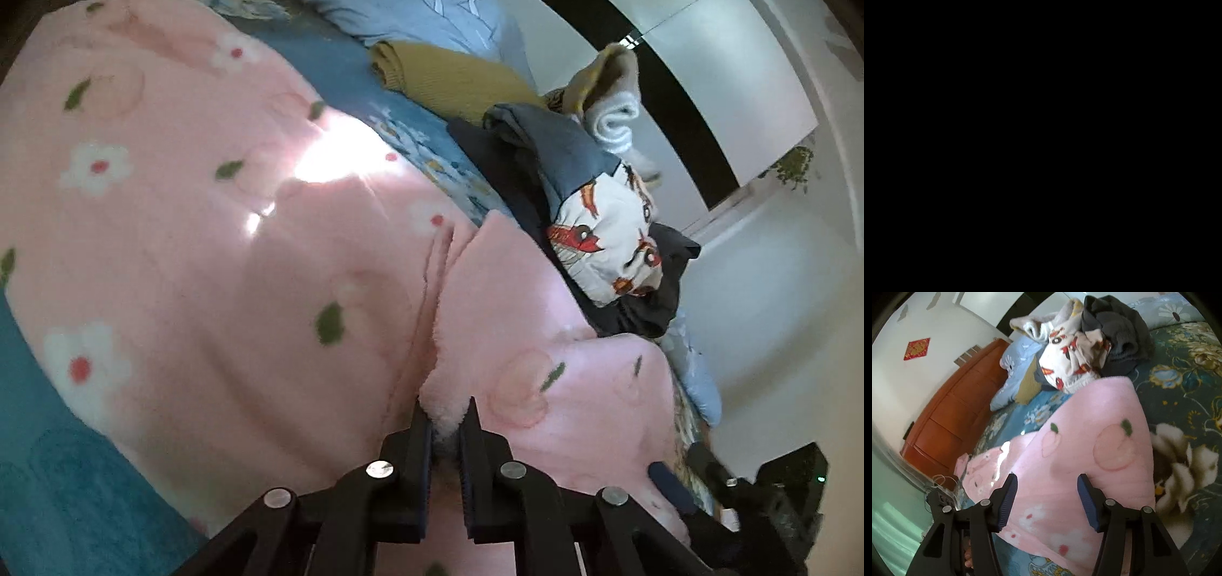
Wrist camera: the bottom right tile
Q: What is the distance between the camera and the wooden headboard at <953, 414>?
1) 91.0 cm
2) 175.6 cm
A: 1
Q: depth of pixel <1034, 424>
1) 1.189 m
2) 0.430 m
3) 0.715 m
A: 2
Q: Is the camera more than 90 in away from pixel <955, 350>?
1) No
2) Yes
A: 1
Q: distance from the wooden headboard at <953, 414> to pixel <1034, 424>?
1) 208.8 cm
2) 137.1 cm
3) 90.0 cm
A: 3
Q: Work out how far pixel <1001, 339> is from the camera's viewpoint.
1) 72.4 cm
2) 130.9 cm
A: 2
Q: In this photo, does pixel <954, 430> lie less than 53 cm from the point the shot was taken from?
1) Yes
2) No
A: 2
